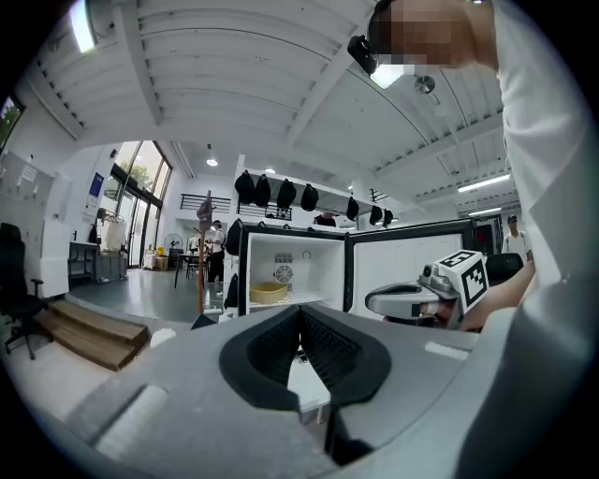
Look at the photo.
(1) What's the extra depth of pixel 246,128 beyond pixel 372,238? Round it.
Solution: 122cm
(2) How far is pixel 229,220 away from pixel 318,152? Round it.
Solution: 201cm
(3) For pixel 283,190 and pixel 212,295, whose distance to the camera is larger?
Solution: Pixel 212,295
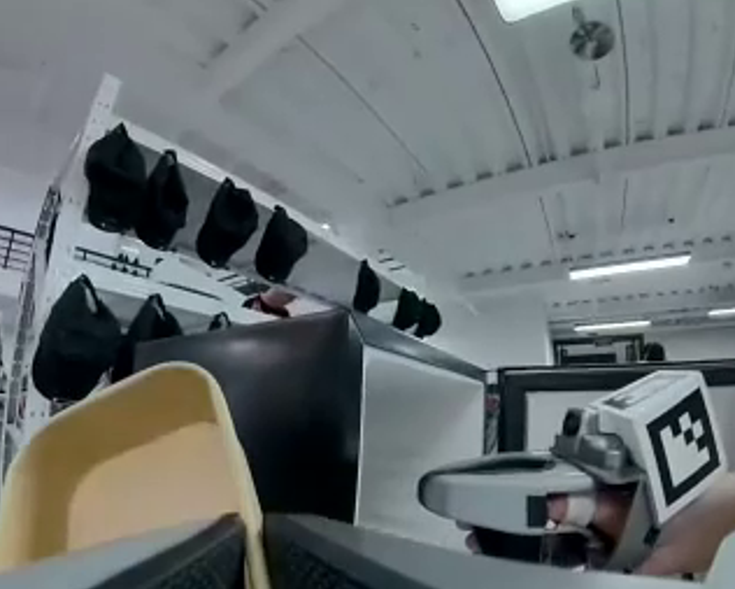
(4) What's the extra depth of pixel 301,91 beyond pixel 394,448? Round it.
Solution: 144cm
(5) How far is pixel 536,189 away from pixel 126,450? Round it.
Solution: 310cm
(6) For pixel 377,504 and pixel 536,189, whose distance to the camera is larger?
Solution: Pixel 536,189
